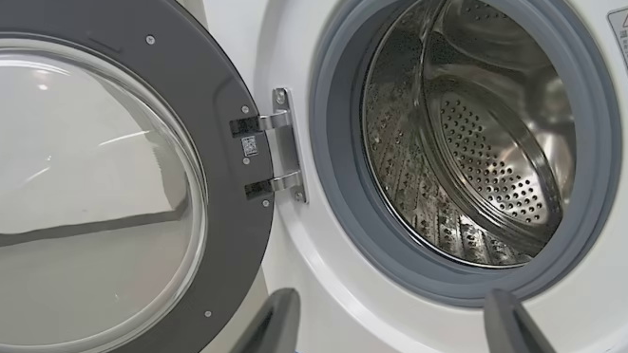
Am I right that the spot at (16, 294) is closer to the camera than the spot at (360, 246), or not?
Yep.
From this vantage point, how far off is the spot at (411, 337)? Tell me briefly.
54.2 centimeters from the camera.
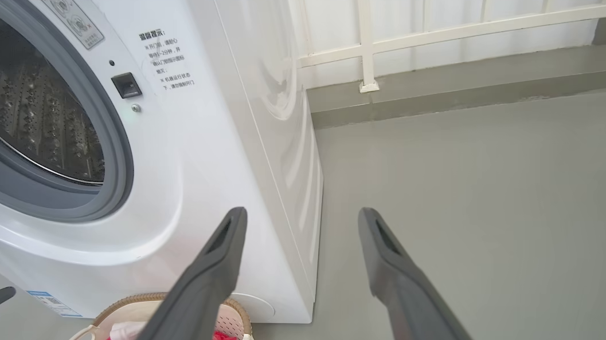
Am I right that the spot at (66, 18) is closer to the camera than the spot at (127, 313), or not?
Yep.
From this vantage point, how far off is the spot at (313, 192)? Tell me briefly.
59.9 centimeters from the camera.
